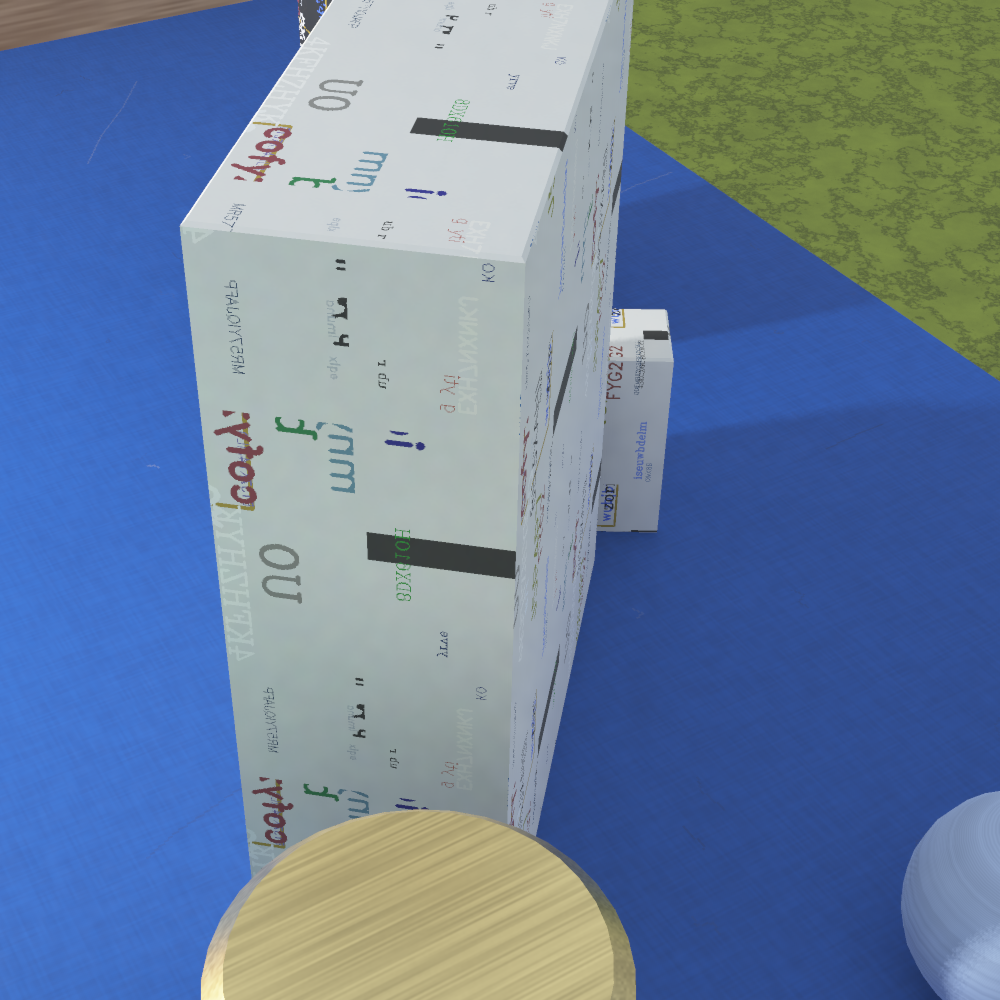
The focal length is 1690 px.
range to the spot at (x=967, y=352): 195.7 cm
depth excess of the spot at (x=548, y=838) over the box at (x=410, y=402): 14.4 cm
the spot at (x=307, y=709) depth value: 36.0 cm
proximity winner the spot at (x=717, y=878) vs the spot at (x=672, y=71): the spot at (x=717, y=878)
dist the box at (x=410, y=402) to the spot at (x=548, y=838): 18.2 cm
